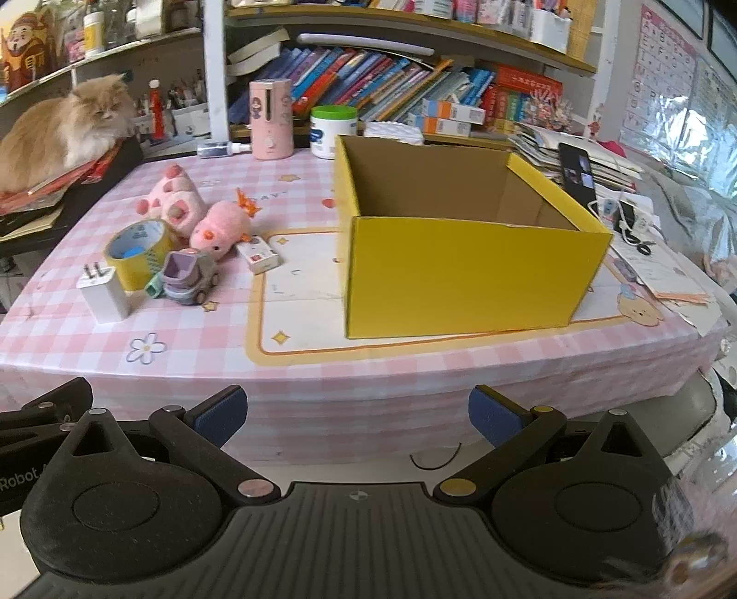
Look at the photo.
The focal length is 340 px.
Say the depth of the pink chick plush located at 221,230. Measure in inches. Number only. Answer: 13.9
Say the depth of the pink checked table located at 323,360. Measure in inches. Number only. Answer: 11.2
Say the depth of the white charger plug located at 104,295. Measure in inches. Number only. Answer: 10.7
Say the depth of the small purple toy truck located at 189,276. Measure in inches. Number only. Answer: 11.9
